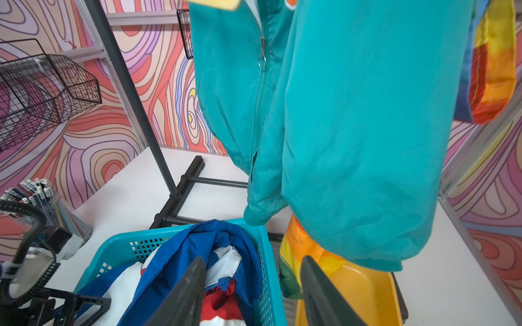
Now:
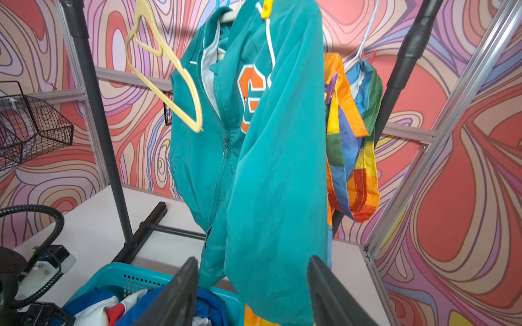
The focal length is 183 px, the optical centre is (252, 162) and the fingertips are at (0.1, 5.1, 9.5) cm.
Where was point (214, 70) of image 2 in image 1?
out of view
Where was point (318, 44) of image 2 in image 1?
out of view
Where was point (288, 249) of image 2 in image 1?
[382, 153]
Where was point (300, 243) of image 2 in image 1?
[402, 141]
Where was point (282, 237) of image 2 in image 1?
[372, 133]
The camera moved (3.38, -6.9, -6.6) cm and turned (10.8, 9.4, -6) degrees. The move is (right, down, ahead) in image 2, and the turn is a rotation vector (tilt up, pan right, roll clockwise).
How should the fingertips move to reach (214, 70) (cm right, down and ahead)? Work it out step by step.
Match in image 1: out of view, so can't triangulate
Depth ≈ 26.3 cm
Right of the camera ≈ -5.4 cm
Down from the camera ≈ -12.4 cm
From the fingertips = (right, down, depth) - fingertips = (-5.4, -12.4, 26.3) - (0.1, 5.1, 9.5) = (-5.5, -17.5, 16.8) cm
Is that point where the fingertips would close? no
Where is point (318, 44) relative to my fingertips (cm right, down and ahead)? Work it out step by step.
Match in image 1: out of view, so can't triangulate
Depth ≈ 16.5 cm
Right of the camera ≈ 6.0 cm
Down from the camera ≈ -10.0 cm
From the fingertips = (right, down, depth) - fingertips = (6.0, -10.0, 16.5) - (0.1, 5.1, 9.5) = (5.9, -15.1, 7.0) cm
Is that point where the fingertips would close? no
